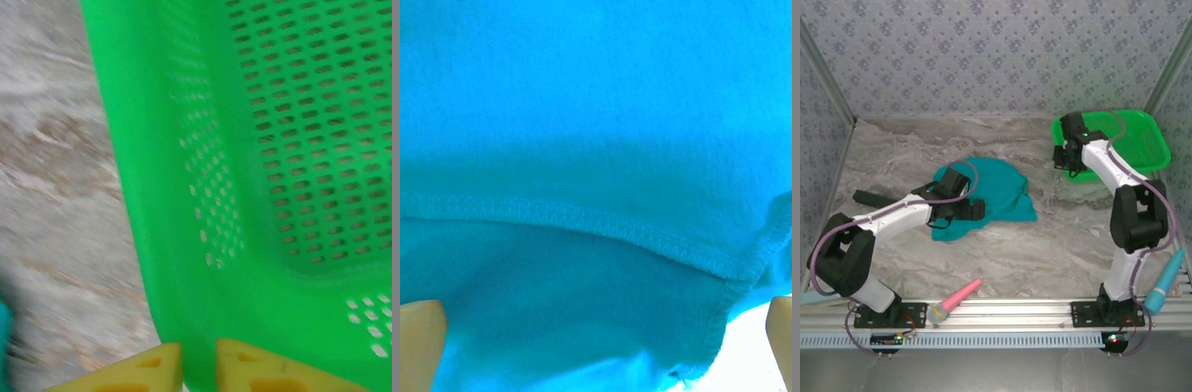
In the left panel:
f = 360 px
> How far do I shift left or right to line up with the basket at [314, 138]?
5.8 cm to the right
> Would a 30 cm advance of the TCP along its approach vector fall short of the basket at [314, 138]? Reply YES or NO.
NO
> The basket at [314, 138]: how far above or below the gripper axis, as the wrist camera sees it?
3.4 cm up
